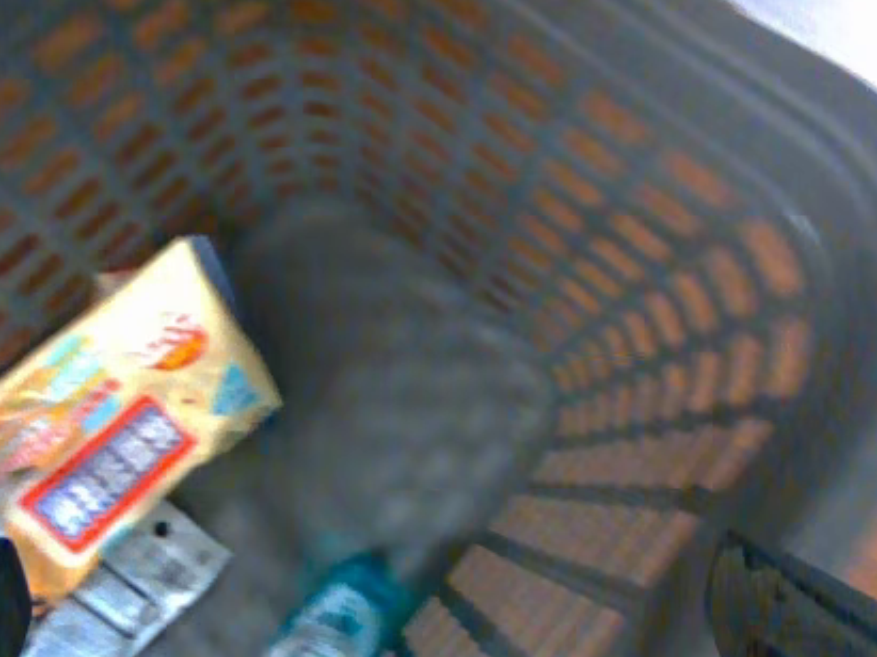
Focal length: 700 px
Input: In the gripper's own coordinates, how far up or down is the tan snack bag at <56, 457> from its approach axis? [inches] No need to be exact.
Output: Move the gripper 5in down.
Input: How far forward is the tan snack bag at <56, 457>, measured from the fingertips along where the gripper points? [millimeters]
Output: Around 211mm to go.
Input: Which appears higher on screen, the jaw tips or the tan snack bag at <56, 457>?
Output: The tan snack bag at <56, 457> is higher in the image.
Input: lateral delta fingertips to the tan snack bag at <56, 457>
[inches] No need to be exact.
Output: 6in left or so.
